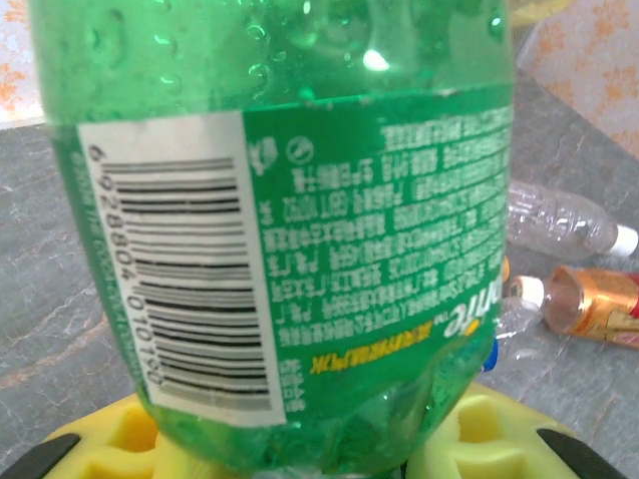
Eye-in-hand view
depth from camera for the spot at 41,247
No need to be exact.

About 14 inches from the camera.

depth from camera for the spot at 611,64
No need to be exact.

About 23 inches from the camera.

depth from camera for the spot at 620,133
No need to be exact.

About 23 inches from the camera.

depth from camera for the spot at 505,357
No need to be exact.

About 13 inches from the camera.

